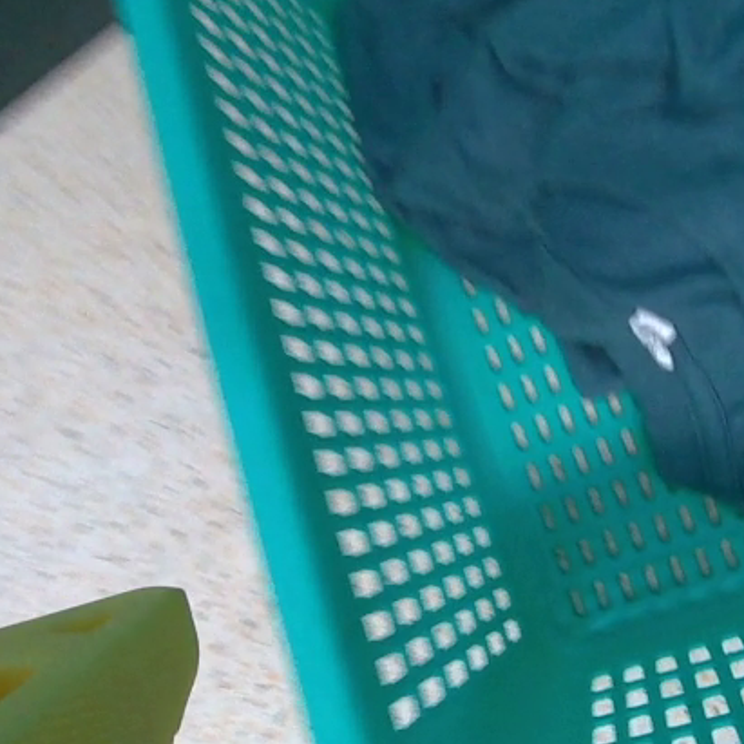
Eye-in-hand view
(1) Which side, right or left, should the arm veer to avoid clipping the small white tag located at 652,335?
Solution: Left
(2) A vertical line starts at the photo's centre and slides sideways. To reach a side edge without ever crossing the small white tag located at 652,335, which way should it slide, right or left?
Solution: Left
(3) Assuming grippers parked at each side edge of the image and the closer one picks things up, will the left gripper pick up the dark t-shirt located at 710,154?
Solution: No
